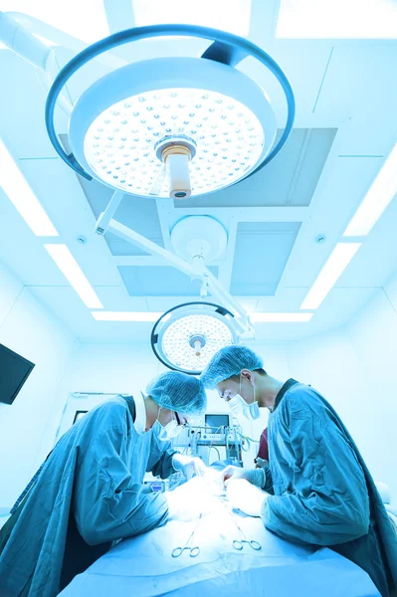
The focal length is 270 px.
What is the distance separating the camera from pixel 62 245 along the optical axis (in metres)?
1.85

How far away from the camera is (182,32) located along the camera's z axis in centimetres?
40

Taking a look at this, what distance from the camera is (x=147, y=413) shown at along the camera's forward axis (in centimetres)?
140

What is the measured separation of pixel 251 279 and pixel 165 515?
5.02 feet

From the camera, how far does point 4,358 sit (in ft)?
6.66

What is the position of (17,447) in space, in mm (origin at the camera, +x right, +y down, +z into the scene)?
(-1515, 1245, 2229)

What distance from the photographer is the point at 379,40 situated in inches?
38.2

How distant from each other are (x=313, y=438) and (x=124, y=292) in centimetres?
179

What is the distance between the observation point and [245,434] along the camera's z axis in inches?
100

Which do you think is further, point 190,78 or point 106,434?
point 106,434

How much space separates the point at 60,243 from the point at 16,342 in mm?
993

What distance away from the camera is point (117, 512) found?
2.73 feet

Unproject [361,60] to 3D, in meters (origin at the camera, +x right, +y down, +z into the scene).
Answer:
(0.63, -0.92, 1.03)

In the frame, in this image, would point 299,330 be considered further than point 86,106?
Yes

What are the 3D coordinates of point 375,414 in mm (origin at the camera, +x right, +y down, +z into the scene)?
(1491, 976, 2242)

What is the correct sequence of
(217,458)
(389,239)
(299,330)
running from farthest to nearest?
1. (299,330)
2. (217,458)
3. (389,239)

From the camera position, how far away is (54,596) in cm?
74

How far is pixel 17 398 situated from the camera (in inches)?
88.0

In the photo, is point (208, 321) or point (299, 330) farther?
point (299, 330)

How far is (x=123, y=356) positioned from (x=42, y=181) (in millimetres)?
2065

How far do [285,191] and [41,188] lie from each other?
1.34m

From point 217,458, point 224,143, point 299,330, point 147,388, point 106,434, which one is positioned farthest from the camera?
point 299,330

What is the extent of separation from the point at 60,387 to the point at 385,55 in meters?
3.40
